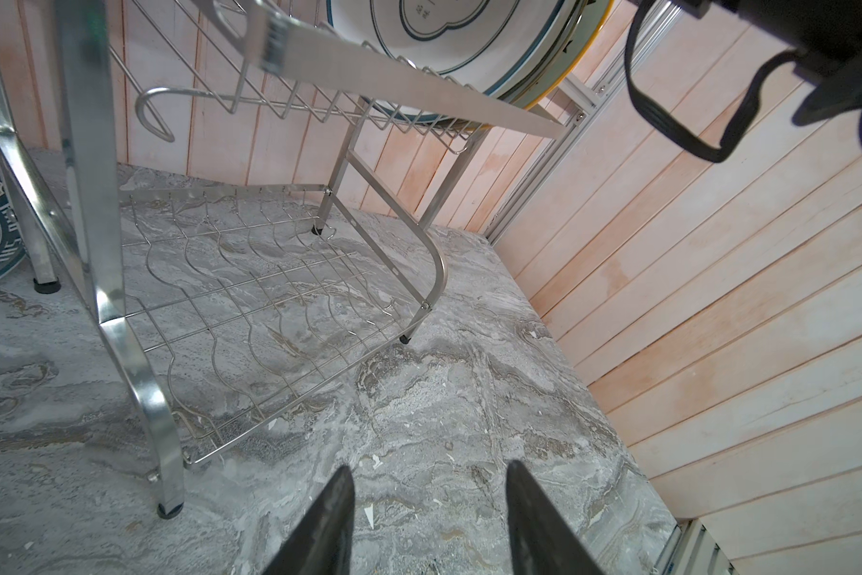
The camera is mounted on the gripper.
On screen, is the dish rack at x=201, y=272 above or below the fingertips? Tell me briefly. The dish rack at x=201, y=272 appears above the fingertips in the picture.
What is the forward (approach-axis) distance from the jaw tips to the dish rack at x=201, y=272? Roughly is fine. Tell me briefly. Around 11 inches forward.
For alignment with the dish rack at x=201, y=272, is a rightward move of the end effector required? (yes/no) no
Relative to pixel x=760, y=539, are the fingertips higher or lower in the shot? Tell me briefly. The fingertips are higher in the shot.
